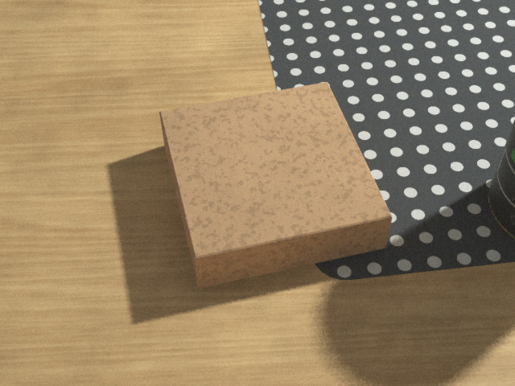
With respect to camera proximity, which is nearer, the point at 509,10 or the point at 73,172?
the point at 73,172

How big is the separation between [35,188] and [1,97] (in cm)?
9.4

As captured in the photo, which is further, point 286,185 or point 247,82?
point 247,82

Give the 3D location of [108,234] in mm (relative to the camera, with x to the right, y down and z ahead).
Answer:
(-88, 25, 424)

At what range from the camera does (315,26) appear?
0.552 metres

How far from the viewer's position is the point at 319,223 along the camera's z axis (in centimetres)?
38.9

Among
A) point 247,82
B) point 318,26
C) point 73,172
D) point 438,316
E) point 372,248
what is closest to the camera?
point 438,316

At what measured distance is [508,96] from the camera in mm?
499

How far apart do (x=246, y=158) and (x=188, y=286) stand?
0.082m

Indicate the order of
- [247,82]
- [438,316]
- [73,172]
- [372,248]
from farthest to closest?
[247,82] > [73,172] > [372,248] > [438,316]

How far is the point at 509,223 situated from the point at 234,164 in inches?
6.38

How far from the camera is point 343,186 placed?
1.331 feet

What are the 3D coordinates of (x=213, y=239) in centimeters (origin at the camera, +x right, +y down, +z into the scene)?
(-2.3, 2.5, 38.3)

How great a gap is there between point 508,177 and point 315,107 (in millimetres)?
123

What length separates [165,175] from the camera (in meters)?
0.454

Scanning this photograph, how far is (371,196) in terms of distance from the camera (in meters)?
0.401

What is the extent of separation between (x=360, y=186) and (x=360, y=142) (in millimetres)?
71

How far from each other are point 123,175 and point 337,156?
13.7 cm

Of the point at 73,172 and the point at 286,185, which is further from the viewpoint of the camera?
the point at 73,172

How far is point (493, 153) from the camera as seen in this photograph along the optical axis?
0.463 m

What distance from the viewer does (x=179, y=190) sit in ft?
1.329

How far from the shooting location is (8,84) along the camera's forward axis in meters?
0.512

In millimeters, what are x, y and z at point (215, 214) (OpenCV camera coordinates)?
(-23, 12, 394)
